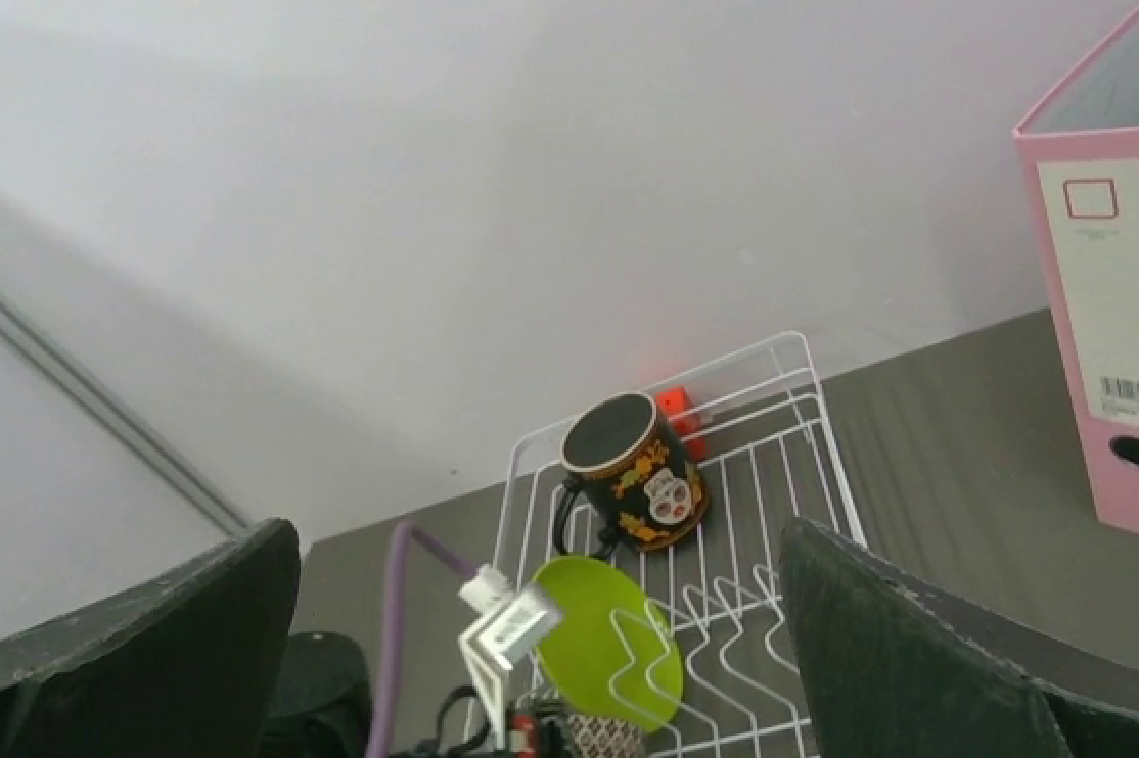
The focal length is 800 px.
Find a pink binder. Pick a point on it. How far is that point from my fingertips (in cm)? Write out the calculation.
Where the fingertips would meet: pixel (537, 532), depth ~ 14.9 cm
Pink binder: pixel (1115, 150), depth ~ 38.1 cm
Ahead = object depth - fingertip depth = 38.1 - 14.9 = 23.2 cm
Right of the fingertips ~ 27.2 cm
Down from the fingertips ~ -15.2 cm
Straight-line distance = sqrt(ahead**2 + right**2 + down**2) = sqrt(23.2**2 + 27.2**2 + (-15.2)**2) = 38.8 cm
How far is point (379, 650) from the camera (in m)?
0.889
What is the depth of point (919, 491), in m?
0.677
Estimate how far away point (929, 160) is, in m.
0.684
